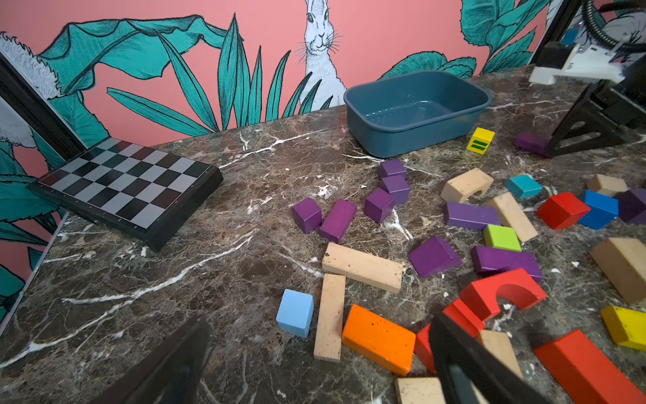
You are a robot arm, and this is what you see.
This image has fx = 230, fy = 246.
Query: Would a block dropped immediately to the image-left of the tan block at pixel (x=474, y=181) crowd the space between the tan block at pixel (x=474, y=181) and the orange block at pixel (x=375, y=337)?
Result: yes
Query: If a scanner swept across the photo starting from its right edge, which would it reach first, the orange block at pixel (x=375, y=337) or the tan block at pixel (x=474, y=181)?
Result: the tan block
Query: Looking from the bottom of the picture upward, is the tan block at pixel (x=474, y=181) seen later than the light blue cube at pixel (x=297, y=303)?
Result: yes
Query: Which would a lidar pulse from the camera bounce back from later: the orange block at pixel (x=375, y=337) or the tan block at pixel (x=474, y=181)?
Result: the tan block
